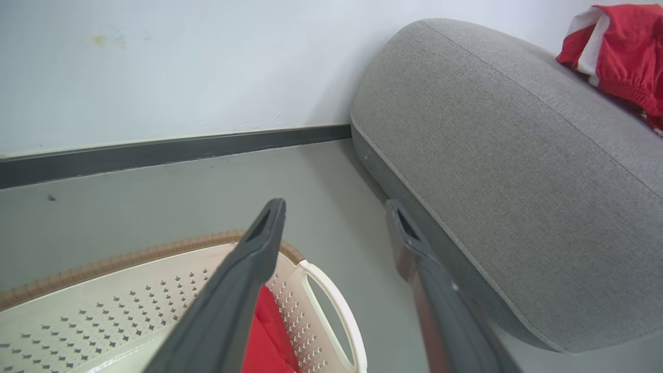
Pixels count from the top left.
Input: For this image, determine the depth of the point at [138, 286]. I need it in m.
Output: The point at [138, 286] sits about 0.21 m away.
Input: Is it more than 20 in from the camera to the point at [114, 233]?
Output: no
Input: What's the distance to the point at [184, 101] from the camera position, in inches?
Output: It's about 14 in away.
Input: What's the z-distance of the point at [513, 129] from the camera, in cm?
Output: About 30 cm from the camera.
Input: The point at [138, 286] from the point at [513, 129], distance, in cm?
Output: It comes to 44 cm.
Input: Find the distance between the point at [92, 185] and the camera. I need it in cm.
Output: 35 cm from the camera.
